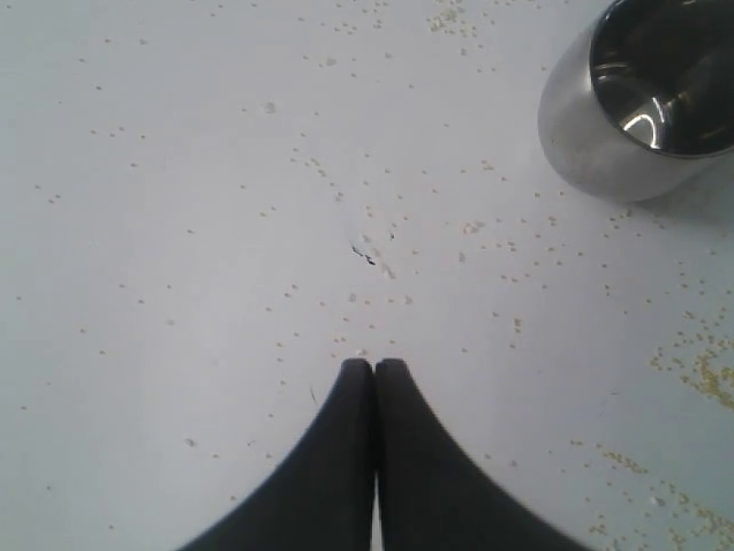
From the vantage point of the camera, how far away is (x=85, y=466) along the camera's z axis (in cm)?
26.9

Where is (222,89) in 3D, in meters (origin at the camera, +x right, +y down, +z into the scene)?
(-0.073, -0.094, 0.283)

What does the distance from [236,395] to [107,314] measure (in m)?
0.074

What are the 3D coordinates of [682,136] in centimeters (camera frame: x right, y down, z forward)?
(13.7, -6.1, 24.7)

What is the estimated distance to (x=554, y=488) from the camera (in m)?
0.260

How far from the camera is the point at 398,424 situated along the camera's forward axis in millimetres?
89

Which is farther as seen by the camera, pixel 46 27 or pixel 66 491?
pixel 46 27

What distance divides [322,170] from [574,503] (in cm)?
19.1

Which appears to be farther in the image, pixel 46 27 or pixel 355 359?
pixel 46 27

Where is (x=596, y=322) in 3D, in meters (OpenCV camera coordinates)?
(0.106, 0.021, 0.265)

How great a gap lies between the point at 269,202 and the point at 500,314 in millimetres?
124

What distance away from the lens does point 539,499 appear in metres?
0.260

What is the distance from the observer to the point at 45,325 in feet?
0.905

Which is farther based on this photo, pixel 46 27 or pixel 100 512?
pixel 46 27

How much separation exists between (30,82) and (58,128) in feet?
0.097

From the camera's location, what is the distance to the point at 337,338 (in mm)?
270

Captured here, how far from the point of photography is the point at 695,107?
235 mm

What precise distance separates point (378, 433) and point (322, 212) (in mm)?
195

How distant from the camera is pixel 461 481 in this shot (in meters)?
0.075

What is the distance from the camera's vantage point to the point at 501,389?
264mm
